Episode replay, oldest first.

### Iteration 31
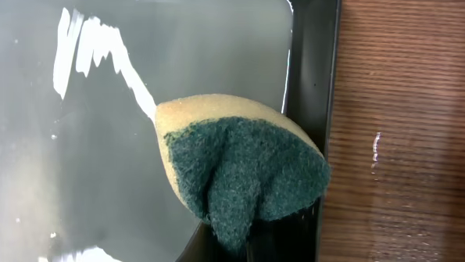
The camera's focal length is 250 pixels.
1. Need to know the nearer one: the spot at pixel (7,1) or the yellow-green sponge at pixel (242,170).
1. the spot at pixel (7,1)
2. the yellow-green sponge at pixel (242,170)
2. the yellow-green sponge at pixel (242,170)
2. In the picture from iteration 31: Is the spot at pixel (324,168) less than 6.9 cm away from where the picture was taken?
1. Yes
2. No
2. No

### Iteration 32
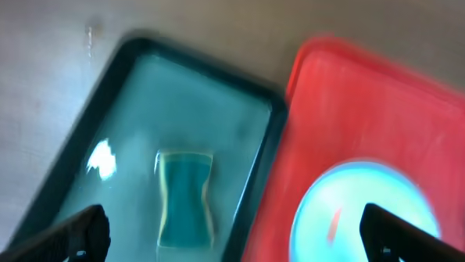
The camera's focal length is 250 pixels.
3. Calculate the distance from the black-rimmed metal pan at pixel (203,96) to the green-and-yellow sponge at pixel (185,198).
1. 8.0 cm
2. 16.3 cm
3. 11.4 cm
3. 11.4 cm
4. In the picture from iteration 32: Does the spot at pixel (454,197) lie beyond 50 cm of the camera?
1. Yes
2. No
2. No
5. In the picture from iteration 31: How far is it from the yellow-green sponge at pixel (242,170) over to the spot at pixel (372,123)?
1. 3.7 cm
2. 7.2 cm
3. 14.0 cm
2. 7.2 cm
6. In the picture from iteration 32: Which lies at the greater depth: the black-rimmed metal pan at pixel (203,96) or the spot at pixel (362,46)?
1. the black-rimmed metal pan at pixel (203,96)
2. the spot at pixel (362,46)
2. the spot at pixel (362,46)
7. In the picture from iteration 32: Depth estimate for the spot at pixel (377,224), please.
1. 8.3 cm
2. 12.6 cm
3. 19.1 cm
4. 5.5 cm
1. 8.3 cm
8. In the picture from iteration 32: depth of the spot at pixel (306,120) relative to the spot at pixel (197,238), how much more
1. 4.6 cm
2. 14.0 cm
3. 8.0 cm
1. 4.6 cm
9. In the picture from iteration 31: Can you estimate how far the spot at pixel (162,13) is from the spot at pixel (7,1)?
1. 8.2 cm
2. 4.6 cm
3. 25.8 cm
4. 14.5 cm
1. 8.2 cm
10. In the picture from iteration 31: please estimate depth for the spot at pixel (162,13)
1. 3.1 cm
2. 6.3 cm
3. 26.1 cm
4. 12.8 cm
4. 12.8 cm
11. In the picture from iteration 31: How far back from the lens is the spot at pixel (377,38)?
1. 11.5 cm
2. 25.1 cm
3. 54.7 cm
1. 11.5 cm
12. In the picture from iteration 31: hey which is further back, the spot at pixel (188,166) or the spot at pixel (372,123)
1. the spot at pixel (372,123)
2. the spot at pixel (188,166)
1. the spot at pixel (372,123)
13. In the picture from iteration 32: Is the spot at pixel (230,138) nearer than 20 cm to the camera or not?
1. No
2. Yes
1. No
